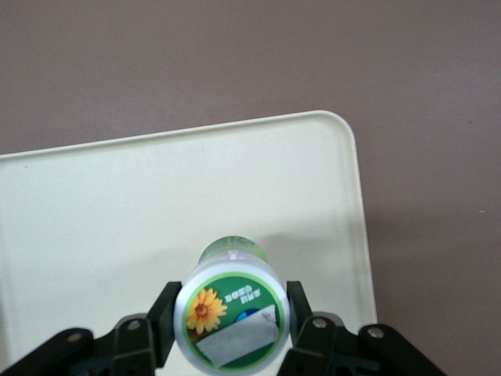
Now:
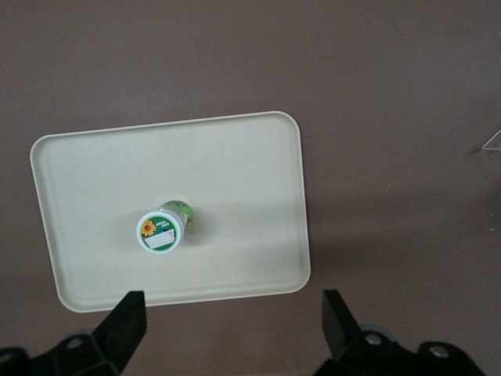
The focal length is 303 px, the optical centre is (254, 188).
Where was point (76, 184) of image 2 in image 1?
[33, 226]
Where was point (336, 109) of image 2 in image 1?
[400, 105]
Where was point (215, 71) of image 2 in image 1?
[230, 60]
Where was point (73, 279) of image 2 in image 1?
hidden
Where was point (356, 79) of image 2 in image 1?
[426, 64]
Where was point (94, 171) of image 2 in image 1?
[60, 207]
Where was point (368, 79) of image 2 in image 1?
[442, 63]
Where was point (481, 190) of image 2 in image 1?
out of view
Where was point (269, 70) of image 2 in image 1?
[305, 56]
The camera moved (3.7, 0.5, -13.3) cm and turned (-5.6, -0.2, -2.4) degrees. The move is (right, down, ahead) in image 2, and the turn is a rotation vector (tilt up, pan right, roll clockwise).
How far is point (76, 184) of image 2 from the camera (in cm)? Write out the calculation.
Match in image 1: (33, 226)
Lens distortion: small
Corrected for the turn = (33, 226) rotated by (5.6, 0.2, 2.4) degrees = (35, 187)
Shift in x = 35 - 76 = -41 px
Pixels from centre = 35 - 254 = -219 px
Depth = (focal length * move right - pixels from centre * move ahead) / shift = (303 * 3.7 - (-219) * (-13.3)) / (-41) = (1121.1 - 2912.7) / (-41) = -1791.6 / (-41) = 43.7 cm
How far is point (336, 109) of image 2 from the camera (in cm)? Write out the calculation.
Match in image 1: (400, 105)
Lens distortion: small
Corrected for the turn = (400, 105) rotated by (5.6, 0.2, 2.4) degrees = (410, 79)
Shift in x = 410 - 336 = 74 px
Pixels from centre = 410 - 254 = 156 px
Depth = (focal length * move right - pixels from centre * move ahead) / shift = (303 * 3.7 - 156 * (-13.3)) / 74 = (1121.1 - (-2074.8)) / 74 = 3195.9 / 74 = 43.2 cm
